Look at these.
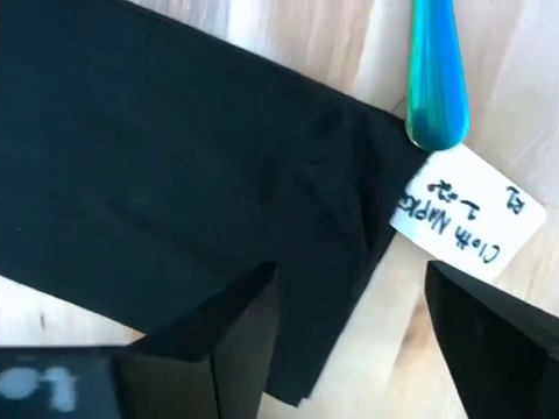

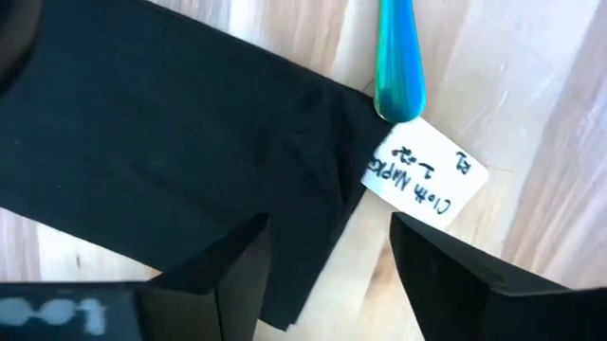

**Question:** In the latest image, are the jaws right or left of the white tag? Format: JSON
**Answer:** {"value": "left"}

